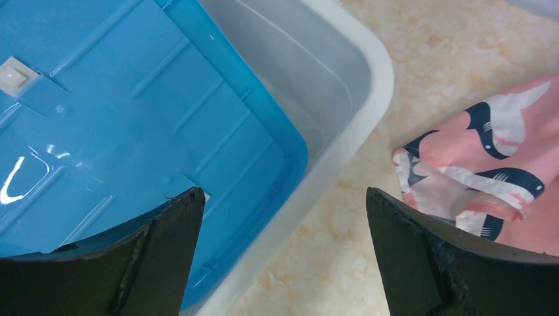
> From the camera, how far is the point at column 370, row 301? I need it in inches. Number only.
12.5
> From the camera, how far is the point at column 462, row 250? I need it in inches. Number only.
2.8
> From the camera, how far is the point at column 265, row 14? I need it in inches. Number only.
9.3
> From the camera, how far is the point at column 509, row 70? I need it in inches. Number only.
13.7
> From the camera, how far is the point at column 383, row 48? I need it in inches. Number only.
6.9
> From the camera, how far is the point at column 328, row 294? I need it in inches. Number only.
12.7
